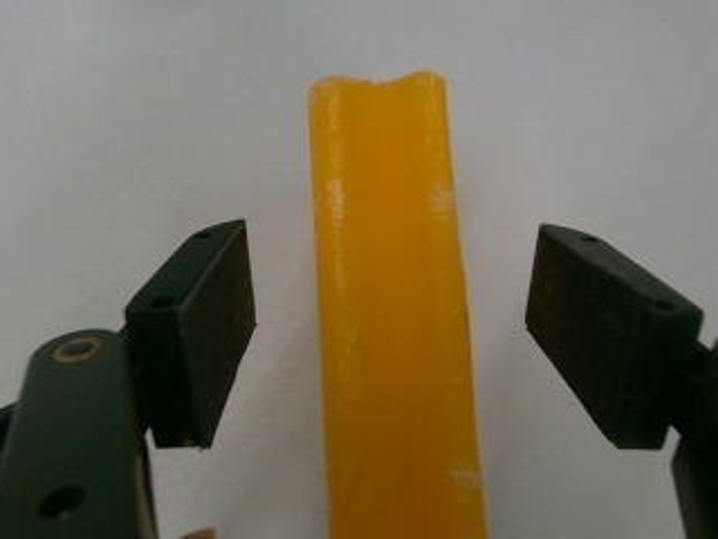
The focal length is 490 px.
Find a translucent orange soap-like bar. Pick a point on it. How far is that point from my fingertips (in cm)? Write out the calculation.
Where the fingertips would meet: at (380, 248), depth ≈ 10.8 cm
Translucent orange soap-like bar: at (402, 470), depth ≈ 9.0 cm
Forward = object depth − fingertip depth = 9.0 − 10.8 = -1.8 cm
Right of the fingertips ≈ 0.3 cm
Down from the fingertips ≈ 4.2 cm
Distance = √(forward² + right² + down²) = √((-1.8)² + 0.3² + 4.2²) = 4.6 cm
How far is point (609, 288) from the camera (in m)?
0.083
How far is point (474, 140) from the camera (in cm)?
17.0
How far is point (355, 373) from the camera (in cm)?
9.2
